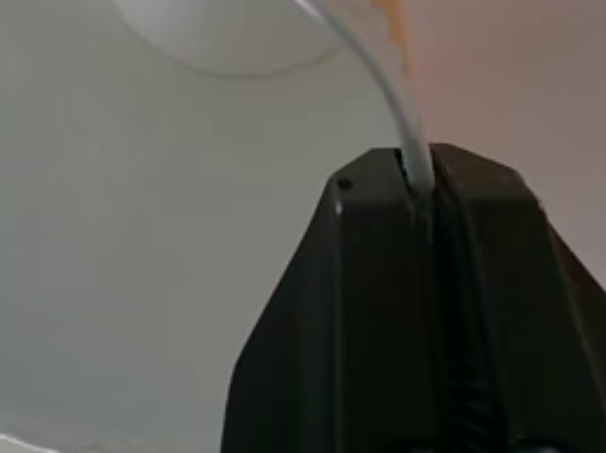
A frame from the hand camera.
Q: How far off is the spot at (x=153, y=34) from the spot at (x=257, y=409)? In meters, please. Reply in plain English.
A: distance from the spot at (x=257, y=409) to the spot at (x=153, y=34) is roughly 0.112 m
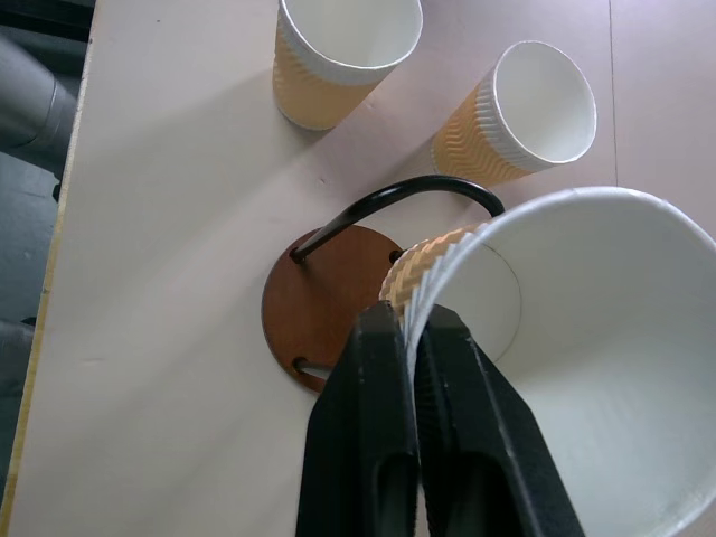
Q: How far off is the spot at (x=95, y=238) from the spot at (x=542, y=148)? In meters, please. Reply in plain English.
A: distance from the spot at (x=542, y=148) to the spot at (x=95, y=238) is roughly 0.272 m
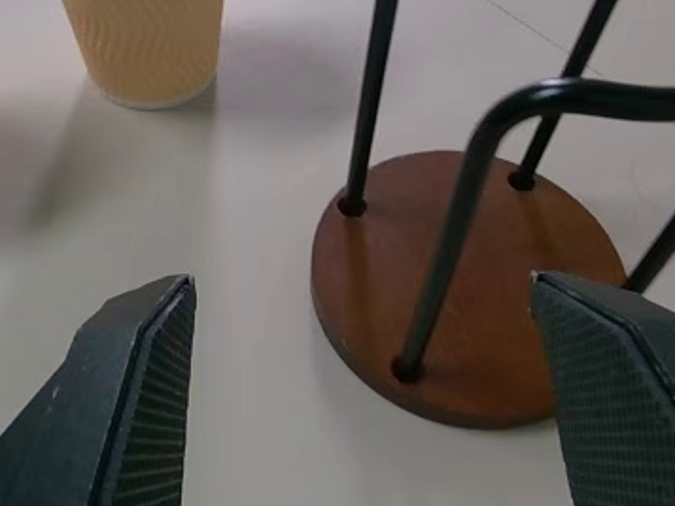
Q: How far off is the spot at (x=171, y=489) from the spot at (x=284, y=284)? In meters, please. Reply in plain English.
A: distance from the spot at (x=284, y=284) to the spot at (x=171, y=489) is roughly 0.174 m
